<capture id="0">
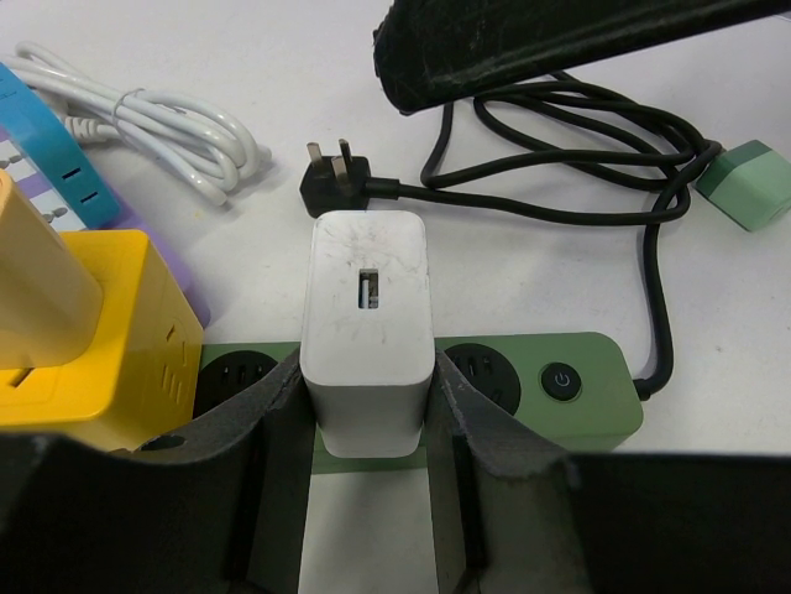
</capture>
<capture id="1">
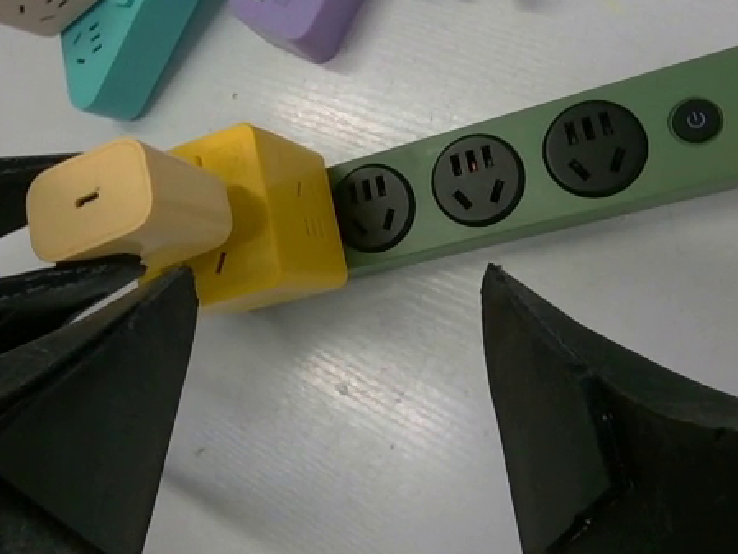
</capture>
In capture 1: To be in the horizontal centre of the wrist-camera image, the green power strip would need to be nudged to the left.
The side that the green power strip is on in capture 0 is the right.
